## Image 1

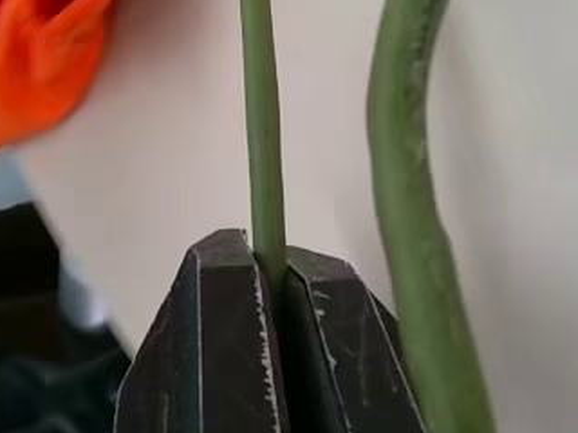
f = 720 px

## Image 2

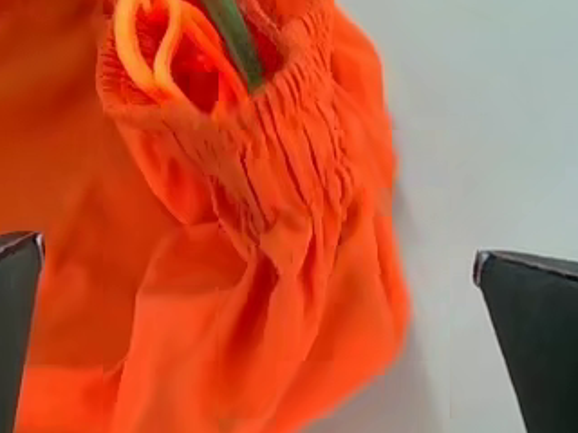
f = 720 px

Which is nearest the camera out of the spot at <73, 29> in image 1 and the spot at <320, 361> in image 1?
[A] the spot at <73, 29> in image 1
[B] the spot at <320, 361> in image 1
[B] the spot at <320, 361> in image 1
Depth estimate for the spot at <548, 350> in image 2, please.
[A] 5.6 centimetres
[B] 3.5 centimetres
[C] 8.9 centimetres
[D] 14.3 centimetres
[C] 8.9 centimetres
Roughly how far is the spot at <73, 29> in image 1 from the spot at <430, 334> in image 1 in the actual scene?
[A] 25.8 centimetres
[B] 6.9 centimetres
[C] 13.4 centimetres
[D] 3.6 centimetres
[C] 13.4 centimetres
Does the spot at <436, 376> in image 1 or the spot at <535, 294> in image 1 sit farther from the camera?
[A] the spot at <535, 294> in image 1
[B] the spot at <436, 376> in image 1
[A] the spot at <535, 294> in image 1
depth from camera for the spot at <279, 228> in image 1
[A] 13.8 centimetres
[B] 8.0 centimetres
[B] 8.0 centimetres
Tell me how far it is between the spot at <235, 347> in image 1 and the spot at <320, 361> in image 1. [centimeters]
0.8 centimetres.
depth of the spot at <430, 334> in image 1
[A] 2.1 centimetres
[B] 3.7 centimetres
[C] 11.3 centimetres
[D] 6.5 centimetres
[D] 6.5 centimetres
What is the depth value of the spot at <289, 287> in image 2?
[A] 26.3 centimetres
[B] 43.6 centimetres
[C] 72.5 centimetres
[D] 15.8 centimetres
[D] 15.8 centimetres
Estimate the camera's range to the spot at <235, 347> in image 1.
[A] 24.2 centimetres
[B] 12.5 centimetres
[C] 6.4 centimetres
[C] 6.4 centimetres
